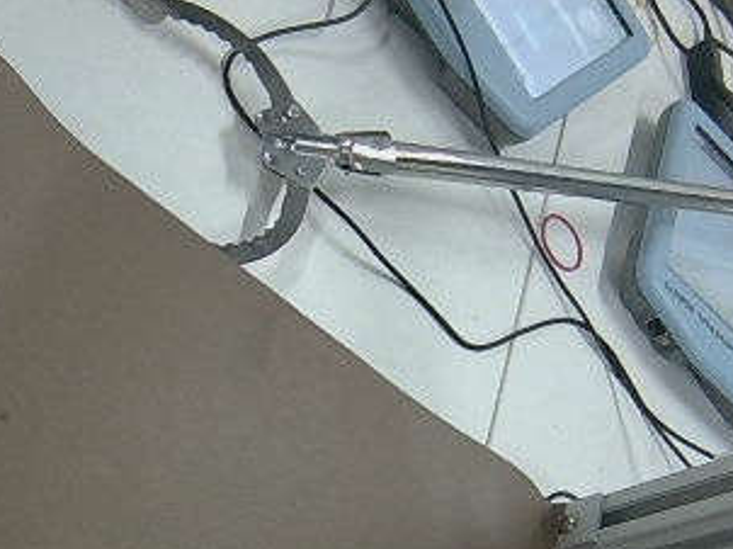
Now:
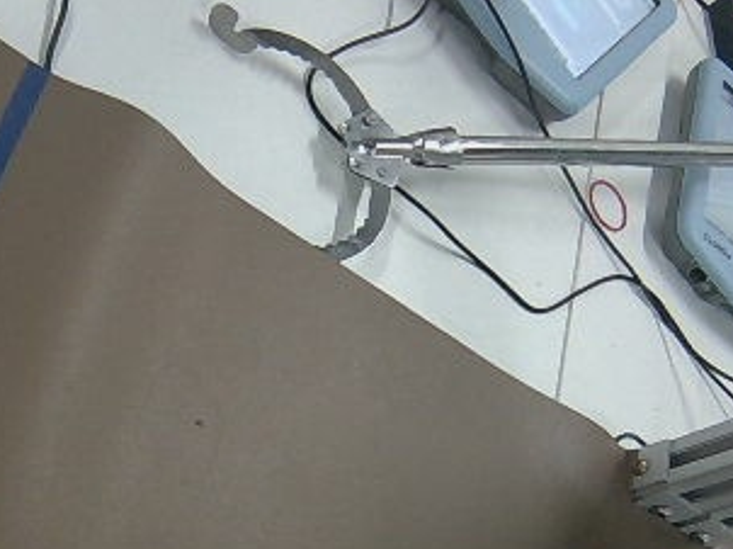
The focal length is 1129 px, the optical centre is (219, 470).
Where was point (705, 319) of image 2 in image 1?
[661, 376]
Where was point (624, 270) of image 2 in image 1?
[575, 314]
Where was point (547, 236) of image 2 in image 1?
[490, 268]
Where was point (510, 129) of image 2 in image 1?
[454, 144]
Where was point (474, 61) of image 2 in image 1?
[422, 70]
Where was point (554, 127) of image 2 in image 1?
[507, 149]
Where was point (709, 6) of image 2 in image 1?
[688, 50]
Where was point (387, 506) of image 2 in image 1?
[245, 542]
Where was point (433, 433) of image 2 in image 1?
[314, 460]
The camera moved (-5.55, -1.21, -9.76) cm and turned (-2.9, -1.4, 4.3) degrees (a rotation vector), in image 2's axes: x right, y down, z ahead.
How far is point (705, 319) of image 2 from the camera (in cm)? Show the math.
In image 1: (661, 376)
Lens distortion: small
Corrected for the turn = (661, 376) rotated by (2.9, 1.4, -4.3) degrees = (685, 282)
Disparity in y = 282 - 319 = -37 px
Pixels from centre = 282 - 470 = -188 px
Depth = (focal length * move down - pixels from centre * move ahead) / disparity = (1129 * (-1.21) - (-188) * (-9.76)) / (-37) = (-1366.09 - 1834.88) / (-37) = -3200.97 / (-37) = 86.5 cm
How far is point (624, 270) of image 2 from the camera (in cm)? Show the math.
In image 1: (575, 314)
Lens distortion: small
Corrected for the turn = (575, 314) rotated by (2.9, 1.4, -4.3) degrees = (594, 226)
Disparity in y = 226 - 270 = -44 px
Pixels from centre = 226 - 470 = -244 px
Depth = (focal length * move down - pixels from centre * move ahead) / disparity = (1129 * (-1.21) - (-244) * (-9.76)) / (-44) = (-1366.09 - 2381.44) / (-44) = -3747.53 / (-44) = 85.2 cm
